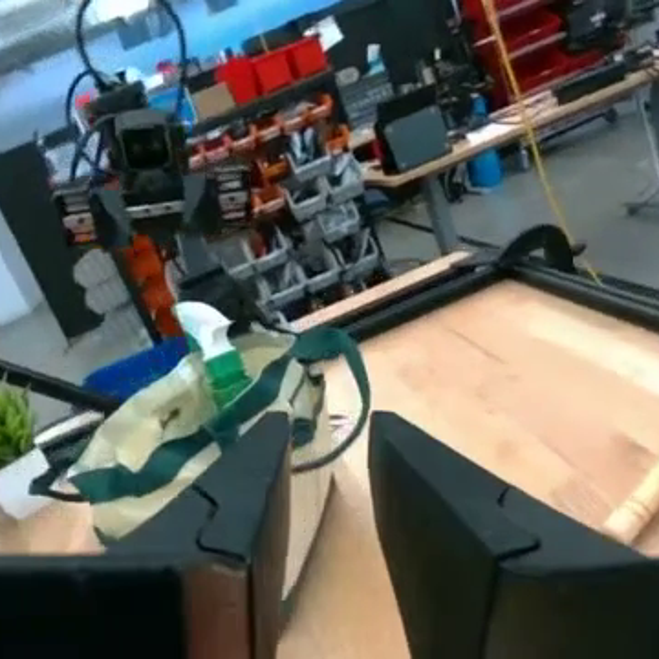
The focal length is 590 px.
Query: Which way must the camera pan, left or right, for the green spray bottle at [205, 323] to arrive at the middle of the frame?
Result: left
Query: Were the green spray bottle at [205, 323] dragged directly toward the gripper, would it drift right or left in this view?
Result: right
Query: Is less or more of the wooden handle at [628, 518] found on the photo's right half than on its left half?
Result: more
